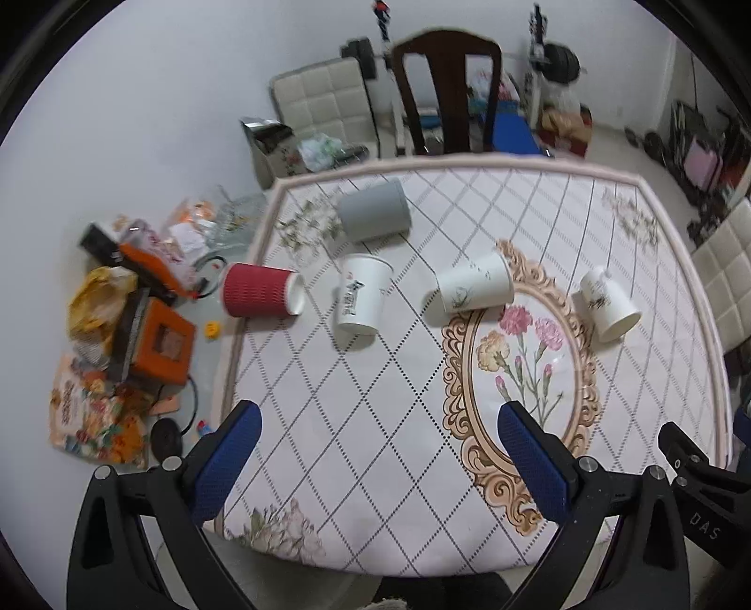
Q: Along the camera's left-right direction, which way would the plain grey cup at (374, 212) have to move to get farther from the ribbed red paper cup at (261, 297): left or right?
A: Right.
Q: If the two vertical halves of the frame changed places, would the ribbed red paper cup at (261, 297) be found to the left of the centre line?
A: No.
